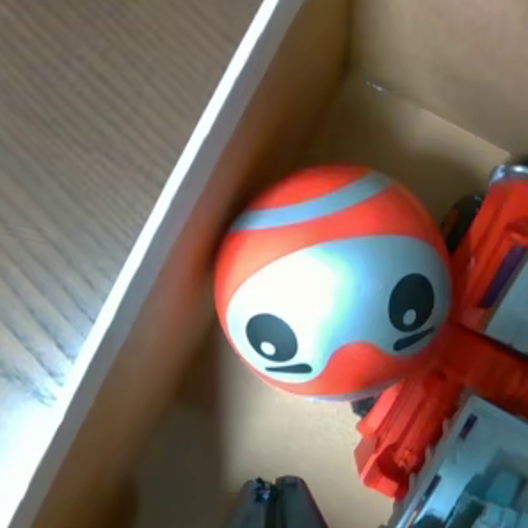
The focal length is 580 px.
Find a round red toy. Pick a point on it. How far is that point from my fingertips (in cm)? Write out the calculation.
Where the fingertips would meet: at (269, 524), depth ~ 9.5 cm
Round red toy: at (333, 262), depth ~ 11.5 cm
Forward = object depth - fingertip depth = 11.5 - 9.5 = 2.0 cm
Right of the fingertips ~ 1.3 cm
Down from the fingertips ~ -4.5 cm
Distance = sqrt(forward**2 + right**2 + down**2) = sqrt(2.0**2 + 1.3**2 + (-4.5)**2) = 5.1 cm
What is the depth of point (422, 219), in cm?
12.4
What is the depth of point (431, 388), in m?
0.137
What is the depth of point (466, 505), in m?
0.122
